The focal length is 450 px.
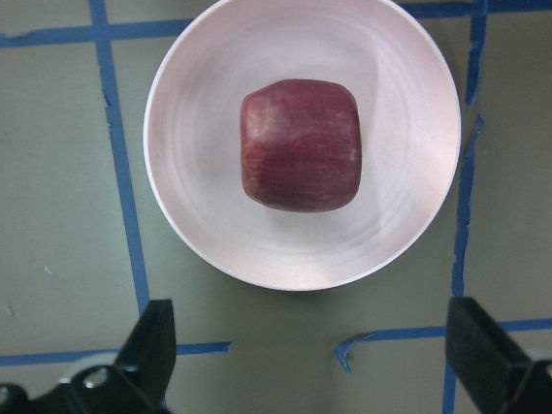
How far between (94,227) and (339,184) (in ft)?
0.61

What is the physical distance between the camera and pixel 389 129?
0.30 m

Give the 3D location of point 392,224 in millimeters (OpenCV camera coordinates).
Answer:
(79, 12, 310)

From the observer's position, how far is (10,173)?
0.31 metres

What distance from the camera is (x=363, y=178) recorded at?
1.019 ft

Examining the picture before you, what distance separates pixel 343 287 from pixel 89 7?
0.26 m

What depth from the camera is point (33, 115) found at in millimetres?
297

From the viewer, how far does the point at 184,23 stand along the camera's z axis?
28.1 cm

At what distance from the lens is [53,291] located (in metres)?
0.34

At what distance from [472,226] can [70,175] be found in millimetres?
286

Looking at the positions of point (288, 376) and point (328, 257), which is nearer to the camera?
point (328, 257)

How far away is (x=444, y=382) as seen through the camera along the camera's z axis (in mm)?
372

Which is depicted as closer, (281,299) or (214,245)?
(214,245)

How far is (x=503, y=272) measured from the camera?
341 mm

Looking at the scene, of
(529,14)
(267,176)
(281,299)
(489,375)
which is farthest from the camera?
(281,299)

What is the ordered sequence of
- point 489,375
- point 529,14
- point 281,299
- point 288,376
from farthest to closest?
point 288,376, point 281,299, point 529,14, point 489,375

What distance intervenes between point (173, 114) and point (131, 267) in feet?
0.40

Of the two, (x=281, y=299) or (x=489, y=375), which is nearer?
(x=489, y=375)

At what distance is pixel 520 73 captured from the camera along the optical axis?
0.963 feet

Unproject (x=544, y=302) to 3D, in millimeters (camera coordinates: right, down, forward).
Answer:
(207, 73, 350)

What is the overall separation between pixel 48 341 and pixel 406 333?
27.9cm

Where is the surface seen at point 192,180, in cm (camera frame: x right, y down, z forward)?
(-5.6, -1.7, 30.2)

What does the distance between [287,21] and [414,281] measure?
0.677ft
